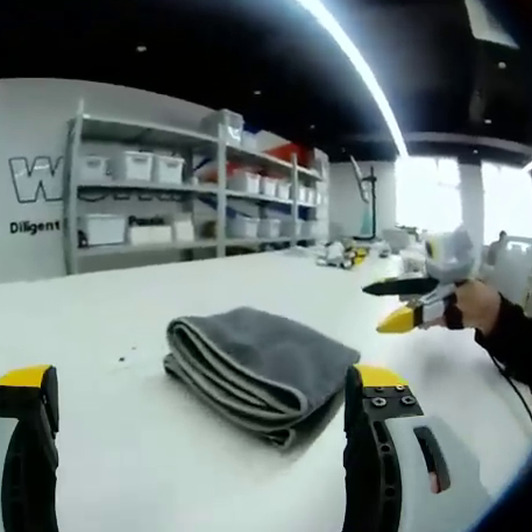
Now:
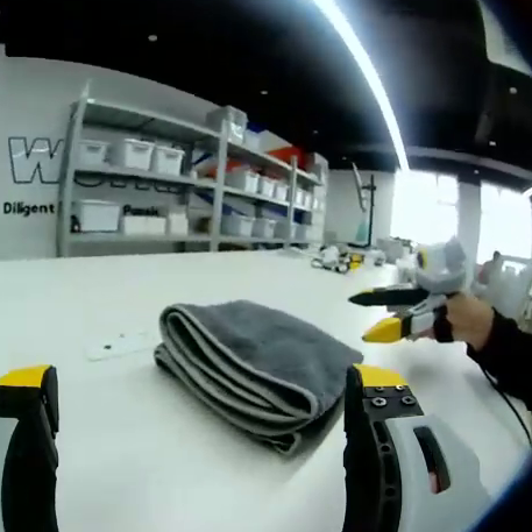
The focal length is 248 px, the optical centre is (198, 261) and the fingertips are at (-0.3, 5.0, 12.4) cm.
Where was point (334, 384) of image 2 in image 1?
[325, 383]
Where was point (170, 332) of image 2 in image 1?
[176, 343]
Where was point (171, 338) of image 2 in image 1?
[178, 348]
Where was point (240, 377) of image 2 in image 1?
[239, 380]
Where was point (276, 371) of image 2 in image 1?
[271, 373]
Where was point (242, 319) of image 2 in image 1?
[243, 326]
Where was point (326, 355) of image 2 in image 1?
[320, 355]
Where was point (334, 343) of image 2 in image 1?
[328, 343]
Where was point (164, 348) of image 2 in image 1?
[172, 358]
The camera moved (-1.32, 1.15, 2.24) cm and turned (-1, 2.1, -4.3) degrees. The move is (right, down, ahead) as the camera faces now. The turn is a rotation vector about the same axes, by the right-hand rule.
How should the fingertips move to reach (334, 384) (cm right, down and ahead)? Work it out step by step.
Match in image 1: (325, 383)
Lens distortion: too large to triangulate
Estimated depth: about 16.4 cm
Right of the camera: about 11.3 cm
Down from the camera: about 10.2 cm
Offset = (right, down, depth) - fingertips = (11.3, 10.2, 16.4) - (-0.3, 5.0, 12.4) = (11.6, 5.2, 4.0) cm
Between the fingers? no
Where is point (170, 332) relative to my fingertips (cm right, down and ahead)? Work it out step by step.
Match in image 1: (176, 343)
Lens distortion: small
Corrected for the turn = (176, 343) rotated by (1, -2.1, 4.3) degrees = (161, 336)
Parallax in x = 161 - 170 = -9 px, too small to triangulate
Estimated depth: about 24.1 cm
Right of the camera: about -2.8 cm
Down from the camera: about 7.1 cm
Offset = (right, down, depth) - fingertips = (-2.8, 7.1, 24.1) - (-0.3, 5.0, 12.4) = (-2.5, 2.1, 11.7) cm
Between the fingers? no
